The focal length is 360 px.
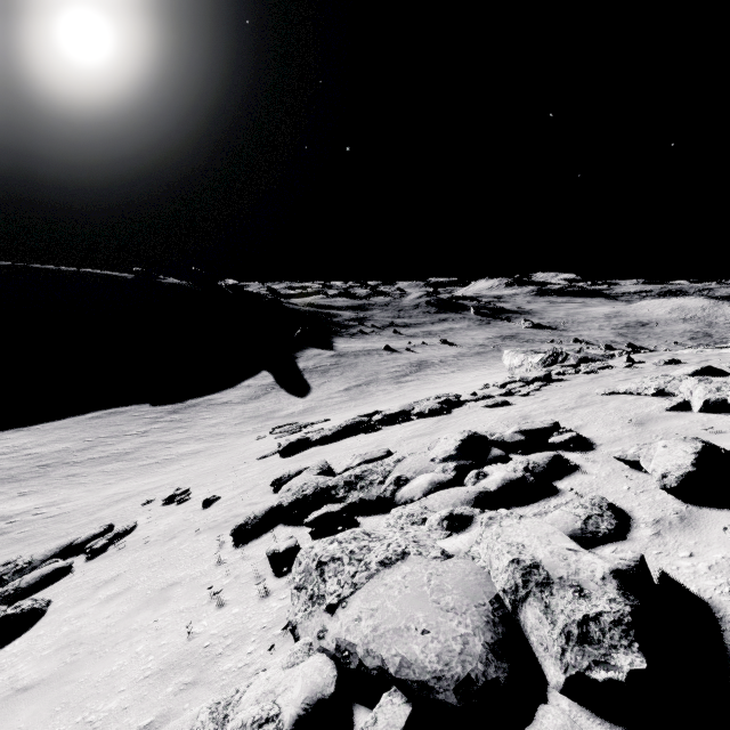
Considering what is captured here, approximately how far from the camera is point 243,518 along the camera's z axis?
25.8 ft

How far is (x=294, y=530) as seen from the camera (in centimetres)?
707

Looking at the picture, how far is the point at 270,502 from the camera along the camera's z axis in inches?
358

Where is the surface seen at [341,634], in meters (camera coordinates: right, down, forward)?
(-0.21, 2.41, 3.26)

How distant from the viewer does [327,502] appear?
7980 millimetres

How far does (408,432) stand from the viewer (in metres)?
11.9

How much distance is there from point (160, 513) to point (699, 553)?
44.4 ft

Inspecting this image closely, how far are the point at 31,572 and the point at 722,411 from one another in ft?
55.0

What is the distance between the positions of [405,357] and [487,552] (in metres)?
56.7

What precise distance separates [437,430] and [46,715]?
9.26 m

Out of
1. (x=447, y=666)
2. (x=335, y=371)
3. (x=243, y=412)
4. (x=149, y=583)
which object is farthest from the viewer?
(x=335, y=371)

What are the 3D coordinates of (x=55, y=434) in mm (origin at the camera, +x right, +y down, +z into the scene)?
(-29192, 6505, 34406)

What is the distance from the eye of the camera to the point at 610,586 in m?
2.68

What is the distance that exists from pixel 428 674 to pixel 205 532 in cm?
741

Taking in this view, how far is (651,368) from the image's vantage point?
1550 cm

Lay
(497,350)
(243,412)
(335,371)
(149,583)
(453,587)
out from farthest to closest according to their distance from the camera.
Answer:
(497,350)
(335,371)
(243,412)
(149,583)
(453,587)

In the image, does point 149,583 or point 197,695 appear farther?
point 149,583

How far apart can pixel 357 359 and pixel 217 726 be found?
57168 mm

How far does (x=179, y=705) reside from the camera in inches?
140

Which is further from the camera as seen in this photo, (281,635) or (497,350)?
(497,350)

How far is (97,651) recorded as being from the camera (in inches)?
201

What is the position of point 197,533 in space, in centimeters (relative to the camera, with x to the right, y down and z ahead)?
(-392, 395, 856)
